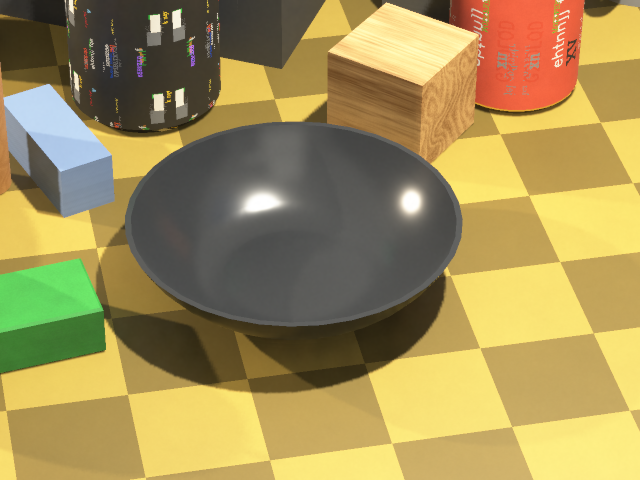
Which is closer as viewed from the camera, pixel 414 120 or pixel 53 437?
pixel 53 437

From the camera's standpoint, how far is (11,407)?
3.533ft

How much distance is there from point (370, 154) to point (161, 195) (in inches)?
4.41

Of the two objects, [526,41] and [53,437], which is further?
[526,41]

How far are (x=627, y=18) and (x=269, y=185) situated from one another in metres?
0.282

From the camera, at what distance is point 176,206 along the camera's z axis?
1.166m

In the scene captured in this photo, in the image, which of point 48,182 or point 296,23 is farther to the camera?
point 296,23

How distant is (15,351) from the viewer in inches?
42.89

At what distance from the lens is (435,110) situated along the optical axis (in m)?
1.214

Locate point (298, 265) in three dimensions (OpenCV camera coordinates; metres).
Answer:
(-0.011, 0.013, 1.157)

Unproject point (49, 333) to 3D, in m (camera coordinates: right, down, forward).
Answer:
(-0.129, 0.045, 1.090)

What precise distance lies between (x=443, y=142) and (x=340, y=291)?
5.41 inches

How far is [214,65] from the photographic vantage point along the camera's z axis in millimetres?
1254

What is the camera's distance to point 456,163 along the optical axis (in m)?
1.234

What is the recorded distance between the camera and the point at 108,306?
1.136 meters

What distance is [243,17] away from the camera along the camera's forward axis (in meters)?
1.293

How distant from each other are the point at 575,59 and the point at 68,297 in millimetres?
339
